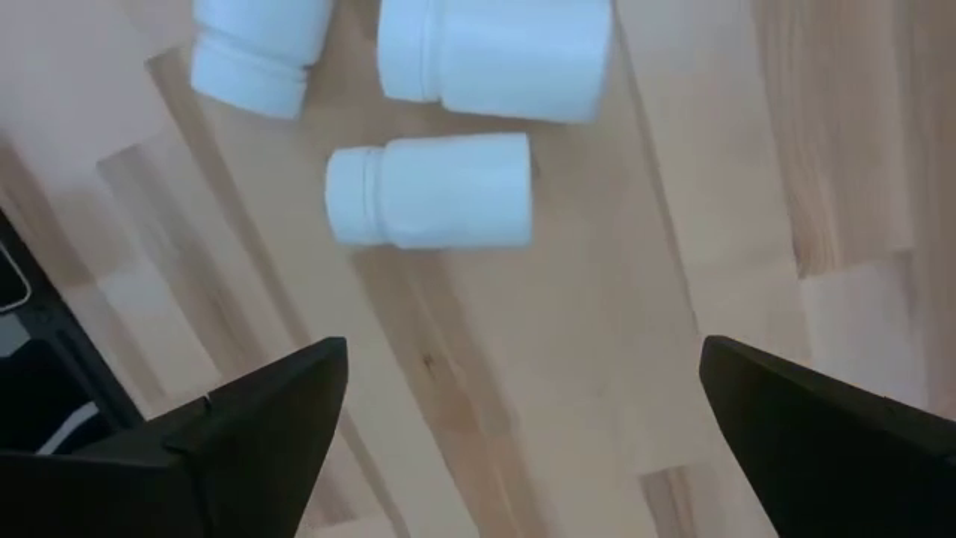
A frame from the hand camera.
(1) What would it take, sideways and vertically, for the arm to point at the bottle near (x=423, y=193)?
Solution: 30 mm to the left / 23 mm up
(2) Distance and direction, both horizontal and vertical, from the gripper's aim to the cap near (x=353, y=166)?
Solution: 54 mm to the left / 31 mm up
(3) Quick one: depth of the cap near (x=353, y=166)?
Solution: 166 mm
